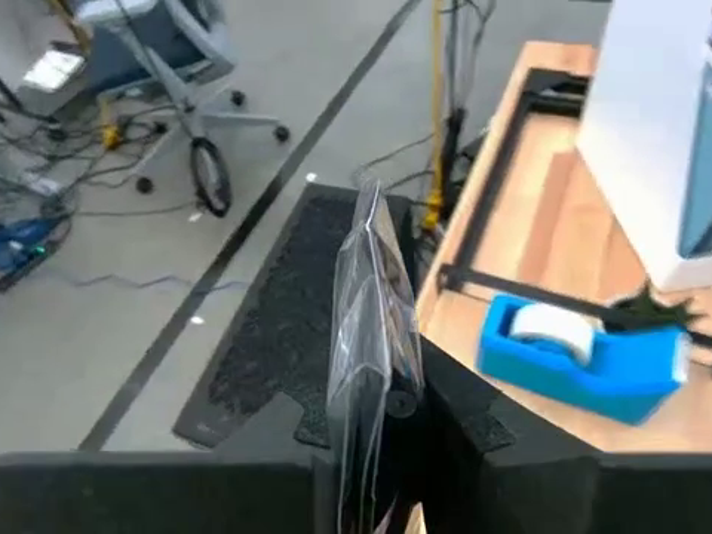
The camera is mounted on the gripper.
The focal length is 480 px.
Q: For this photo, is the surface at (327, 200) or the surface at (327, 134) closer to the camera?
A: The closer one is the surface at (327, 200).
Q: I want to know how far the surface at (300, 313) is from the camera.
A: Around 0.90 metres.
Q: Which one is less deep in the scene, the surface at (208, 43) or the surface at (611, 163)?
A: The surface at (611, 163) is closer.
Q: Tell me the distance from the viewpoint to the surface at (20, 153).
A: Estimated at 2.32 metres.
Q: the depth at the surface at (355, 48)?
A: That's 2.46 metres.
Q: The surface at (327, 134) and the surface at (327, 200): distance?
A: ~1.12 metres
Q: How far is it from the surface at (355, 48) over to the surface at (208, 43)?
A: roughly 1.09 metres
